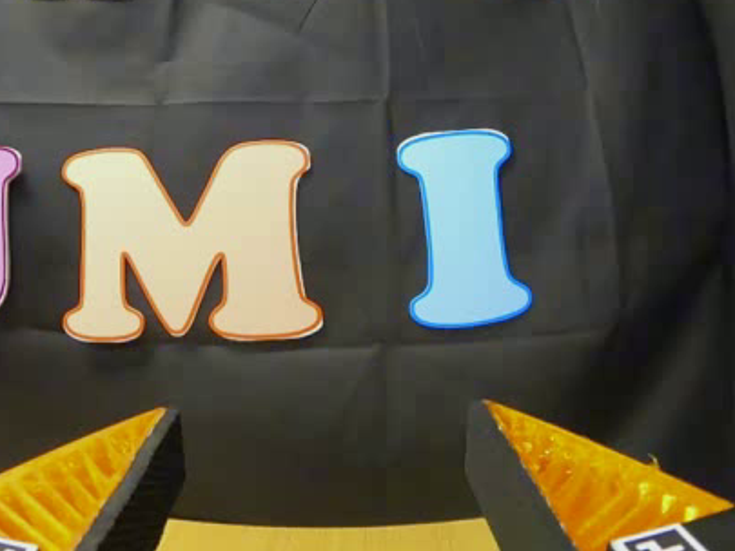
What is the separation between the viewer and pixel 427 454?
2.541 feet

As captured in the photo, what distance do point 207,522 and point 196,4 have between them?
2.947ft

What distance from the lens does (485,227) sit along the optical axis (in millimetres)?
760

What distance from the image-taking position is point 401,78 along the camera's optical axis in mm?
765

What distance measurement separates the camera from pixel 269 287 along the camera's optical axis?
75.8 cm

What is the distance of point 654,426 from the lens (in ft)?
2.568

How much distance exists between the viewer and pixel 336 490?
0.777 metres

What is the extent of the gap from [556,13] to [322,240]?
53.3cm

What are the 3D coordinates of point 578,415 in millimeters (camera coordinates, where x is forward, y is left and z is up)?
(775, -298, -241)

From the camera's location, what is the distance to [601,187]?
0.760 meters

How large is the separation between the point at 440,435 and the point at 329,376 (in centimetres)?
18.0

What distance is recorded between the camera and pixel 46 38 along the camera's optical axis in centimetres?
72.9

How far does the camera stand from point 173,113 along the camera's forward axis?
748 mm

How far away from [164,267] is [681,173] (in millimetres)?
757

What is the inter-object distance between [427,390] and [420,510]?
21.8 centimetres

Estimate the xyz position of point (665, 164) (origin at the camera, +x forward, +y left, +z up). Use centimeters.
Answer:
(76.1, -44.3, 16.3)

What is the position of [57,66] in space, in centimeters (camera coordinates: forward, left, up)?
(73.1, 47.5, 33.9)

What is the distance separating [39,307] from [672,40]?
1076mm
